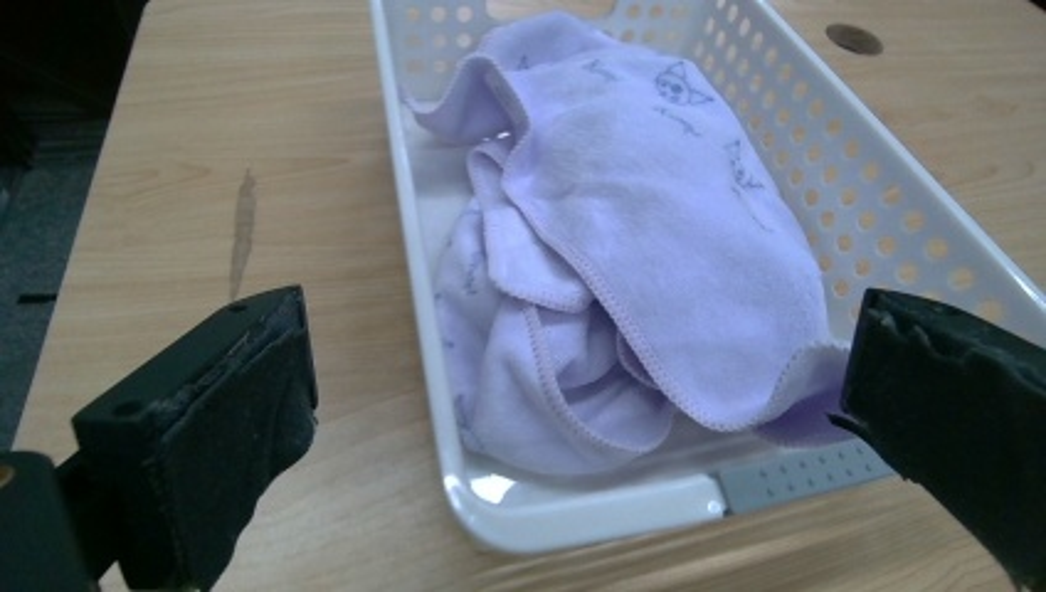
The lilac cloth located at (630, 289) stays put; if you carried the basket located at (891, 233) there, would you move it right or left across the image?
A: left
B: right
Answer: A: left
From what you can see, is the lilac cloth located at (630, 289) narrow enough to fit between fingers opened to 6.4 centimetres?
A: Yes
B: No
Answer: B: No
